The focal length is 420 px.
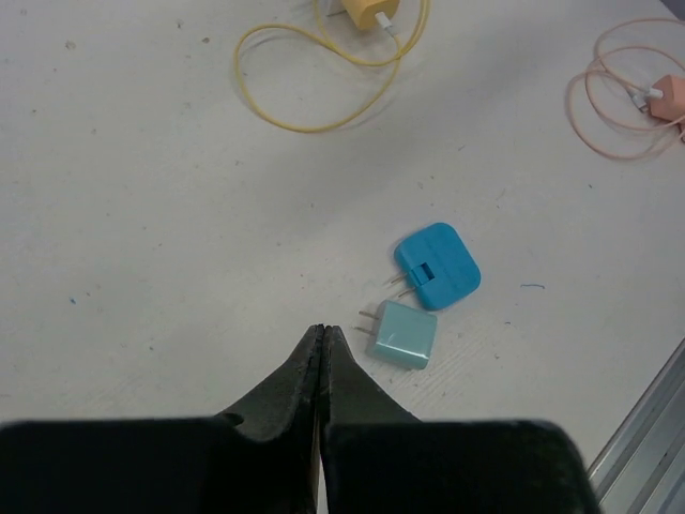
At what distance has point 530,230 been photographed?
38.7cm

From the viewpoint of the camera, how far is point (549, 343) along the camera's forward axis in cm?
35.8

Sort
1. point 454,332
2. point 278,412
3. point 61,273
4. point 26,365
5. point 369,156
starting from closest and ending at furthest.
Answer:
point 278,412 < point 26,365 < point 61,273 < point 454,332 < point 369,156

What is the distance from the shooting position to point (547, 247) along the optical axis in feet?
1.266

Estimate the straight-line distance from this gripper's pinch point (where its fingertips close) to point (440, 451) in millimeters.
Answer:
118

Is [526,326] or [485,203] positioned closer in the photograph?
[526,326]

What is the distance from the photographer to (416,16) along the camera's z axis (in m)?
0.435

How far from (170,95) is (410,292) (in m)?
0.260

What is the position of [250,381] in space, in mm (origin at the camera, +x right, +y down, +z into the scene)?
(-71, 87, 298)

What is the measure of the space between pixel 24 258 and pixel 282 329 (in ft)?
0.613

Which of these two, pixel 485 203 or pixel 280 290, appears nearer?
pixel 280 290

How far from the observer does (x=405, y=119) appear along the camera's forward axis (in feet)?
1.291

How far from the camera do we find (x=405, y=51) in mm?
368

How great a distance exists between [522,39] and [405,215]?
10.67 inches

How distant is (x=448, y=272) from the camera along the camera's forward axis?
33.7cm

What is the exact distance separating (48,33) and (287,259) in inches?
10.77

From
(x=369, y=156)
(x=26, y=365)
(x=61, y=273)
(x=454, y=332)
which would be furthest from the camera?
(x=369, y=156)

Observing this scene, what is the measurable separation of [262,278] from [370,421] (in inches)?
10.29

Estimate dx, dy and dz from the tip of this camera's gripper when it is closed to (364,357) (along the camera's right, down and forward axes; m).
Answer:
(0.020, 0.050, 0.172)

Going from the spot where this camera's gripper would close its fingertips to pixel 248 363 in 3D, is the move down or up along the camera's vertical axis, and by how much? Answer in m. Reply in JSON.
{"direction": "down", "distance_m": 0.050}

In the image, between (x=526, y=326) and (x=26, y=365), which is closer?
(x=26, y=365)

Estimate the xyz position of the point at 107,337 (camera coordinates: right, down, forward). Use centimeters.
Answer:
(-16.8, 5.4, 28.6)

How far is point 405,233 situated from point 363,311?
3.05 inches

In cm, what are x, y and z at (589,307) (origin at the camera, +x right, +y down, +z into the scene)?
(21.9, 4.3, 37.7)

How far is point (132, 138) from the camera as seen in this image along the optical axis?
1.086ft

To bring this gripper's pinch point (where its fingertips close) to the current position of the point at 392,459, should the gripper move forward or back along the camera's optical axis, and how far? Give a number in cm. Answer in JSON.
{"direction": "back", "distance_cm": 11.7}

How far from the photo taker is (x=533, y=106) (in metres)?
0.434
